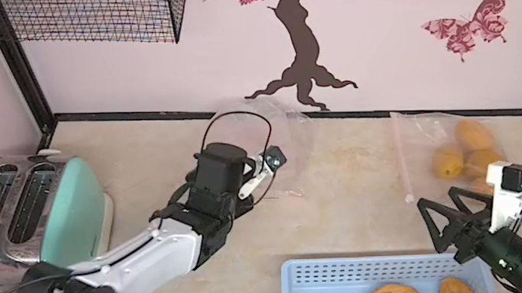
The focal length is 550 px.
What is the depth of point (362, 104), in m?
1.260
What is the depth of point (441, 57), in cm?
118.1
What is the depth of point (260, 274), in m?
0.987
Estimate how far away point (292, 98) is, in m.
1.235
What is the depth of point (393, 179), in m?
1.115
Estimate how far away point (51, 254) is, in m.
0.807
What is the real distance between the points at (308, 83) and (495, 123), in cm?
42.2
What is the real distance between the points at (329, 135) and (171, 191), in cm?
53.6
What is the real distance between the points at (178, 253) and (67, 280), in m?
0.142
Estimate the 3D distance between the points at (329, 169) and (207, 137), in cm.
47.1
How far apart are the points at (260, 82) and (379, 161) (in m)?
0.319
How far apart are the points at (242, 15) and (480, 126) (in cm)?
54.0
